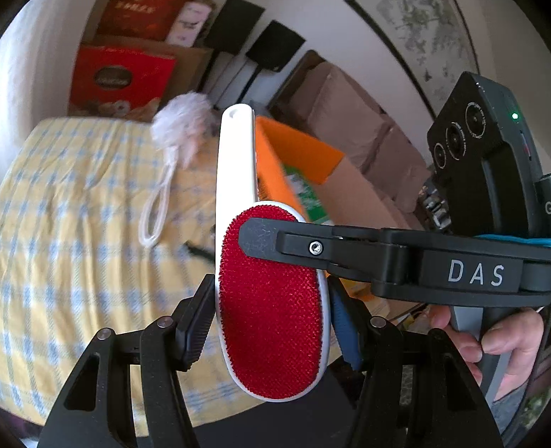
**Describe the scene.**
A black gripper holds a white-handled brush with a red fabric pad above a table covered with a pale checked, floral cloth. A fluffy white duster lies on the table near an orange box, with a red box farther back. A brown sofa is in the background, and a person's fingers are visible at the right.

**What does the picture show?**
A black gripper holding a white brush with a red pad over a cloth-covered table with a duster and boxes.

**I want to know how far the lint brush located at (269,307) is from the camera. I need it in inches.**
Approx. 3.6 inches.

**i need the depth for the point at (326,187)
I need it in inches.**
Approx. 19.3 inches.

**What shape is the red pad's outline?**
A rounded, elongated oval.

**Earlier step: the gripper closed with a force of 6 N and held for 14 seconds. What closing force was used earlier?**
The gripper closed with a force of 6 N.

